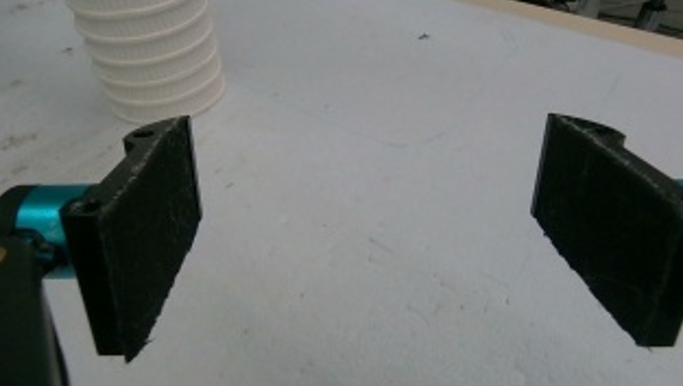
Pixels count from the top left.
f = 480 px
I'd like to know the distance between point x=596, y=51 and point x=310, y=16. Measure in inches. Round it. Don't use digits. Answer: Nine inches
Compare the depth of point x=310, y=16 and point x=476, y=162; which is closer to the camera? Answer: Point x=476, y=162
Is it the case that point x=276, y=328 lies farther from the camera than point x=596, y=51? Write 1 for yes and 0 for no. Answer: 0
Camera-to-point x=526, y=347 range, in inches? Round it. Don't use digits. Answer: Eight inches
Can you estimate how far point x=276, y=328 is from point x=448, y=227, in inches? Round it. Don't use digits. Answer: Four inches
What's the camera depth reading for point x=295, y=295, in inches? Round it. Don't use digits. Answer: Eight inches
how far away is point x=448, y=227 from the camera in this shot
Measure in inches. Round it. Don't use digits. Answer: Nine inches
